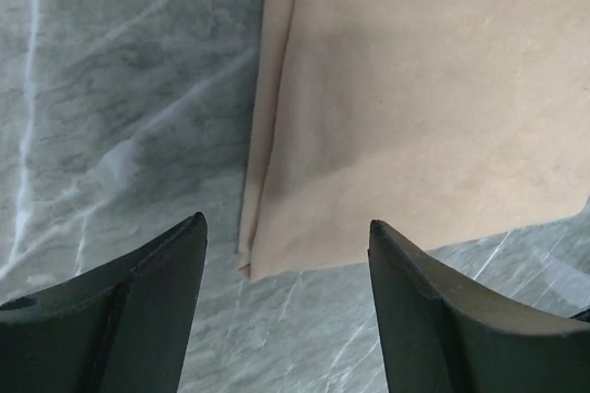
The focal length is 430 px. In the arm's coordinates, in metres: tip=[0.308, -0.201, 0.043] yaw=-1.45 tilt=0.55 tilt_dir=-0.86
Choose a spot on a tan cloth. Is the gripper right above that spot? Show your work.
Tan cloth: at (461, 57)
Spot straight below the gripper: (253, 182)
Offset right in the image ≈ 0.093 m
Offset up in the image ≈ 0.039 m
Image right, in the arm's axes = (cos(yaw), sin(yaw)) = (cos(-1.45), sin(-1.45)) = (0.121, -0.993)
Image up, in the arm's axes = (-sin(yaw), cos(yaw)) = (0.993, 0.121)
Move = offset right · image right + offset up · image up = 0.093 · (0.121, -0.993) + 0.039 · (0.993, 0.121) = (0.050, -0.088) m
Target = tip + move = (0.308, -0.201) + (0.050, -0.088) = (0.358, -0.289) m
Distance to move = √(0.050² + (-0.088)²) = 0.101 m
Lined up (within 0.02 m)? 0.101 ≥ 0.02, so no
